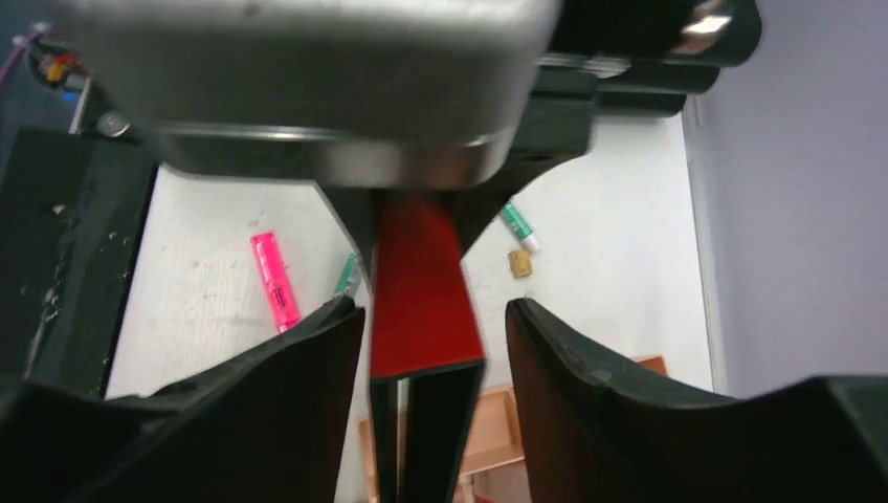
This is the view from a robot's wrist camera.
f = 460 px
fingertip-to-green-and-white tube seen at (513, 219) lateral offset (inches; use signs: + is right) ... 3.7
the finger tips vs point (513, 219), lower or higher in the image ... lower
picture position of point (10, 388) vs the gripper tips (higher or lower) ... lower
